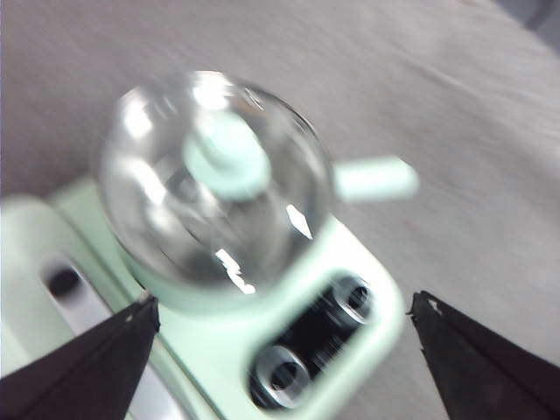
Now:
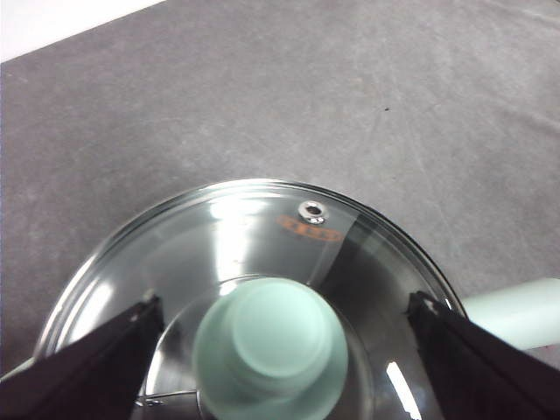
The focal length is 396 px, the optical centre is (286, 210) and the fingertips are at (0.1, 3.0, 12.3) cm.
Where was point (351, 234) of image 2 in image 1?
[275, 117]
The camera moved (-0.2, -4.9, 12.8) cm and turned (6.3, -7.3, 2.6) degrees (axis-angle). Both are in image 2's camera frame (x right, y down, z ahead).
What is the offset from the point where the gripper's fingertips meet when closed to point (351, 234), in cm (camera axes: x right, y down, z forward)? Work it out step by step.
Same point in image 1: (275, 117)
Lens distortion: small
Corrected for the turn = (275, 117) rotated by (-6.3, 7.3, -2.6) degrees = (322, 161)
Disparity in y = 161 − 234 = -73 px
Pixels from centre = 161 − 210 = -49 px
Depth = (focal length × move down − pixels from centre × move ahead) / disparity = (396 × (-4.9) − (-49) × 12.8) / (-73) = (-1940.4 − (-627.2)) / (-73) = -1313.2 / (-73) = 18.0 cm
Right of the camera = (x − centre x) × depth / focal length = (351 − 286) × 18.0 / 396 = 3.0 cm
Down from the camera = (y − centre y) × depth / focal length = (234 − 210) × 18.0 / 396 = 1.1 cm
Offset = (right, down, depth) − fingertips = (3.0, 1.1, 18.0) − (0.1, 3.0, 12.3) = (2.9, -1.9, 5.7) cm
Would the fingertips close on that exact spot? no
